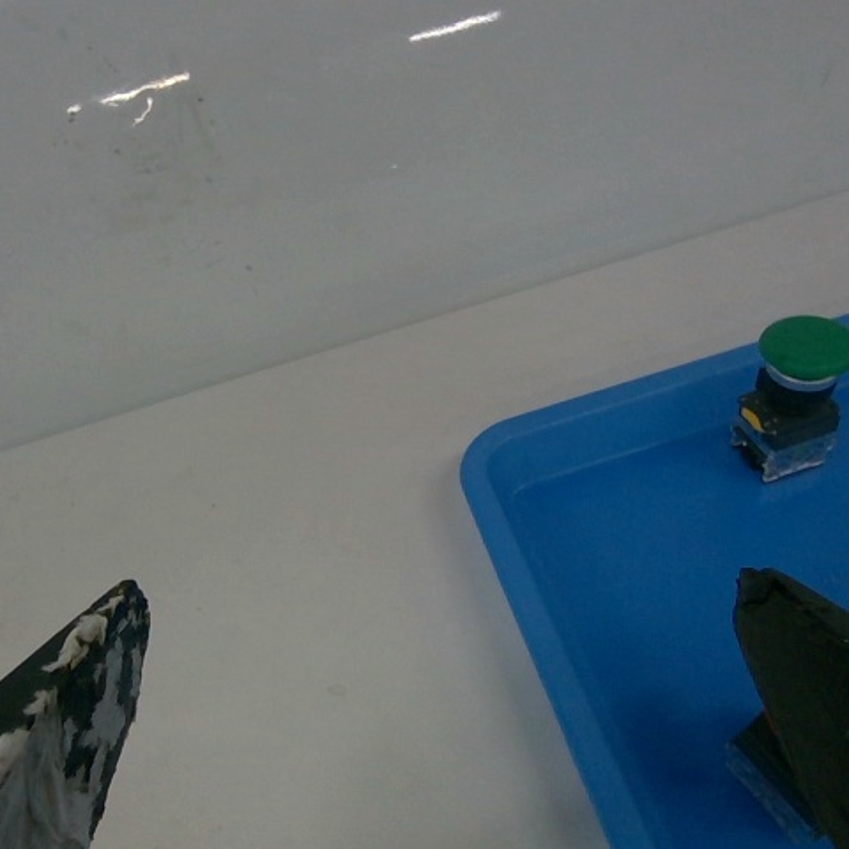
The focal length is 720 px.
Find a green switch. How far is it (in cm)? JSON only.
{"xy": [807, 349], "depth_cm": 30.5}
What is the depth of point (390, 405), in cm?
44.6
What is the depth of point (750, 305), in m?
0.445
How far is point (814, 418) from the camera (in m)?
0.323
